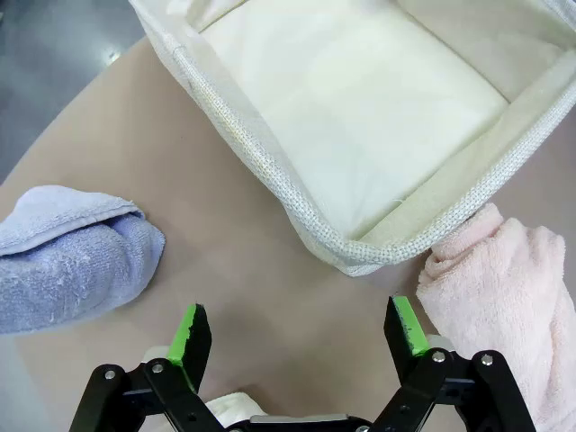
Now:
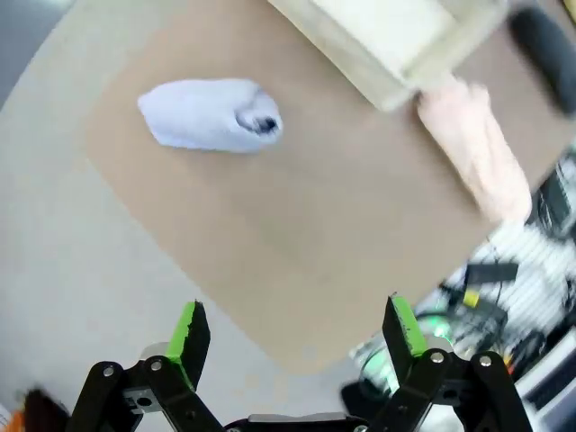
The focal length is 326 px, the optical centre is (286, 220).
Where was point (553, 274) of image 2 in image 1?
out of view
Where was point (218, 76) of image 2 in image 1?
[102, 182]
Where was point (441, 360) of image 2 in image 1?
on the gripper
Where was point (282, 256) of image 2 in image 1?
out of view
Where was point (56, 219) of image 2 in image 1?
hidden
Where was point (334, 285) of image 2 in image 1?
out of view
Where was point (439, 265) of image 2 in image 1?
out of view
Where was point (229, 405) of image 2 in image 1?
out of view
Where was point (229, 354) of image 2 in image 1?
out of view
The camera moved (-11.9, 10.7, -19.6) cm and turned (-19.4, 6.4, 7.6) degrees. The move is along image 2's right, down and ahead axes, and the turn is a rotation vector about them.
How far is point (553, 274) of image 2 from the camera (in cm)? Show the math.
In image 1: out of view, so can't triangulate
Depth ≈ 64.7 cm
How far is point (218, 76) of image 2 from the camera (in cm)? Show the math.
In image 1: (102, 182)
Lens distortion: too large to triangulate
Depth ≈ 43.1 cm
